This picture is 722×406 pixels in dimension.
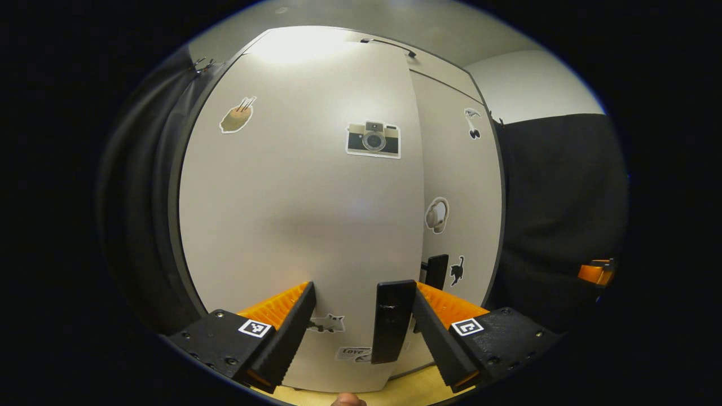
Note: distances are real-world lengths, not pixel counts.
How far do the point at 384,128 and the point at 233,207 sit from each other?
0.155 meters

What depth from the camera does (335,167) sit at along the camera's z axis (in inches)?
5.57

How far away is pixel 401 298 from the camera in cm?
13.0

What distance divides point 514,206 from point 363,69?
3.710ft

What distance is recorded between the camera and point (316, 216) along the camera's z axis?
137 mm

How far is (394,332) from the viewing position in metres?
0.129

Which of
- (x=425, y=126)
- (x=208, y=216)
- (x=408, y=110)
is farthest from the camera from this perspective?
(x=425, y=126)

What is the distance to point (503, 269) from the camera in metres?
0.709

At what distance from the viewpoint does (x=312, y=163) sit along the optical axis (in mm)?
138

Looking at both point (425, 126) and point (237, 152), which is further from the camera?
point (425, 126)

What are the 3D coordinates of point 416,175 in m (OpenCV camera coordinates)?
(0.049, -0.031, 0.155)

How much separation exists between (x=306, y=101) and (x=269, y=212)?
0.120 meters

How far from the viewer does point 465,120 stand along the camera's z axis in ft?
0.886

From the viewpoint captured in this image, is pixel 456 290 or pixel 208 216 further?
pixel 456 290

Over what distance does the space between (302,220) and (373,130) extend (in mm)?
107

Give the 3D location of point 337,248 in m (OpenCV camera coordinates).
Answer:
(-0.019, 0.039, 0.139)

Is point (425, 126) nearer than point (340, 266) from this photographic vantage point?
No

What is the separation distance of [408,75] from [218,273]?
1.059ft

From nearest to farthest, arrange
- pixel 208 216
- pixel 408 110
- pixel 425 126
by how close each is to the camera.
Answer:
pixel 208 216 → pixel 408 110 → pixel 425 126

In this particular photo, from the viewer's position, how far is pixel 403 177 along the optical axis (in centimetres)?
15.2

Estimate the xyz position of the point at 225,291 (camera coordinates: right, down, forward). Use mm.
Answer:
(-131, 94, 116)

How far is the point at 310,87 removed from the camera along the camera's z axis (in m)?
0.140

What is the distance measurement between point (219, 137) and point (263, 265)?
0.470 feet
